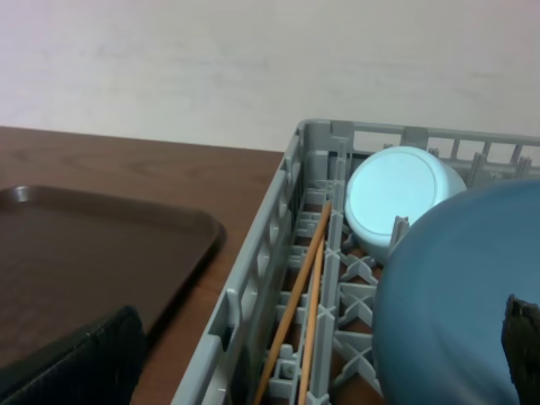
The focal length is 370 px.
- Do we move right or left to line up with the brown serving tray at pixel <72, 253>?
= left
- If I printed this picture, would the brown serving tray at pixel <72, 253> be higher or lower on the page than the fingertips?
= higher
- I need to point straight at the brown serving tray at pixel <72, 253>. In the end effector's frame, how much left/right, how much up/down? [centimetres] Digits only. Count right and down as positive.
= [-25.0, 13.2]
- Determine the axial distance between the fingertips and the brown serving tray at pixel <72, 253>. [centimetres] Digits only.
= 24.1
